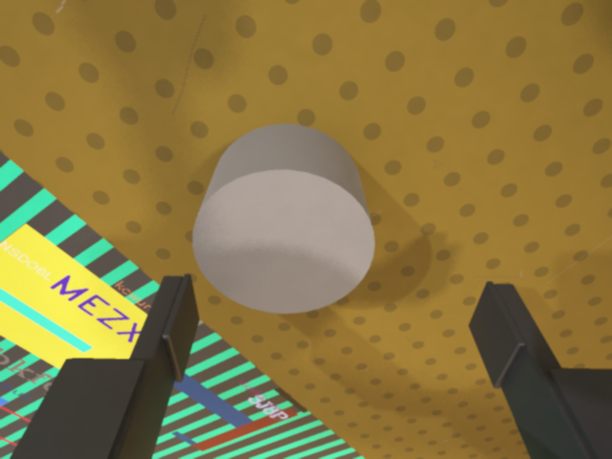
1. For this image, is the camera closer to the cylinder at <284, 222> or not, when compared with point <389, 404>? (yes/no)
yes
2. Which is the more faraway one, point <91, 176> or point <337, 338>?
point <337, 338>
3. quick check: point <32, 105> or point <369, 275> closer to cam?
point <32, 105>
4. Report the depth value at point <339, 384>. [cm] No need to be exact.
17
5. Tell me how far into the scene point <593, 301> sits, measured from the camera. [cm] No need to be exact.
14
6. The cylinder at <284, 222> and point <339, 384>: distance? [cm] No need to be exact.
11
